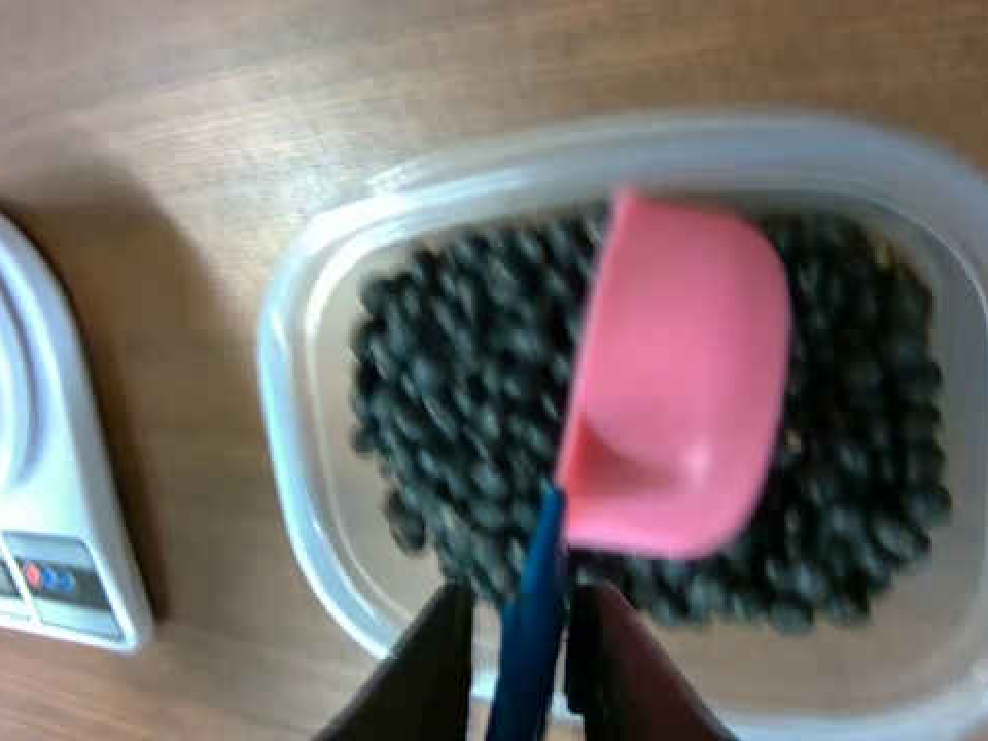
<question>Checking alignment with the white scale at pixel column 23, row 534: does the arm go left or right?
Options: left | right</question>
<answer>left</answer>
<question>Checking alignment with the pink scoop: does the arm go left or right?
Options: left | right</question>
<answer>right</answer>
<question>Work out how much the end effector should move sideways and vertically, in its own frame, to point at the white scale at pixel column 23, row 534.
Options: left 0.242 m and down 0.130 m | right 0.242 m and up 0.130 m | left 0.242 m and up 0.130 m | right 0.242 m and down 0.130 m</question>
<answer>left 0.242 m and down 0.130 m</answer>
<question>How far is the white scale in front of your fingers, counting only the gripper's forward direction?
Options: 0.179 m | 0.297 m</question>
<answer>0.179 m</answer>
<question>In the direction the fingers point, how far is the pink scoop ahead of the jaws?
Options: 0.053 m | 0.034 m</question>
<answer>0.034 m</answer>
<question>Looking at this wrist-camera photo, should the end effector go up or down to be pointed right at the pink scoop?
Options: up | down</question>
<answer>up</answer>
